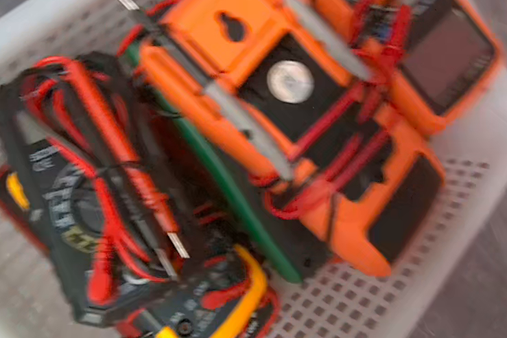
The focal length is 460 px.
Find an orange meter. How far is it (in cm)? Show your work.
Pixel: (262, 62)
Opposite edges: (176, 4), (411, 236)
Size in pixels = √((411 - 176)² + (236 - 4)²) = 330 px
Physical size ≈ 16.4 cm
Depth = focal length · physical size / size in pixels = 460 · 16.4 / 330 = 22.9 cm
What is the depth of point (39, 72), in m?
0.212
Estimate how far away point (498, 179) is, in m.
0.339
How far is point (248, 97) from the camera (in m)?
0.229
